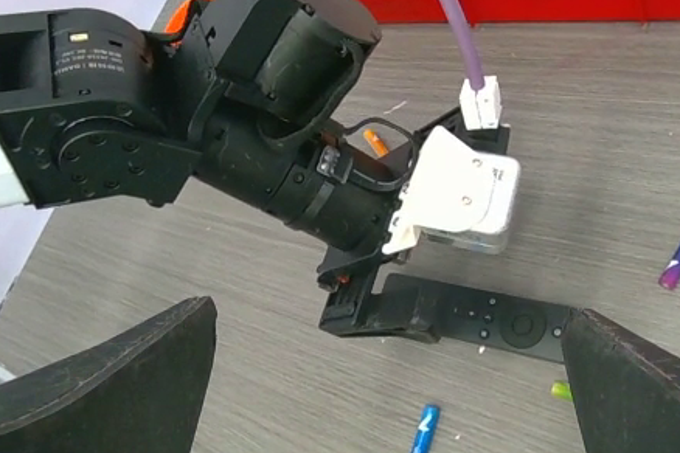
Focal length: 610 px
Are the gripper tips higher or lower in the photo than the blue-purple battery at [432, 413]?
higher
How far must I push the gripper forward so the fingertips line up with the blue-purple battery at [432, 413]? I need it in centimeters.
9.8 centimeters
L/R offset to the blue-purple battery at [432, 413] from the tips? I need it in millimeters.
right 26 millimeters
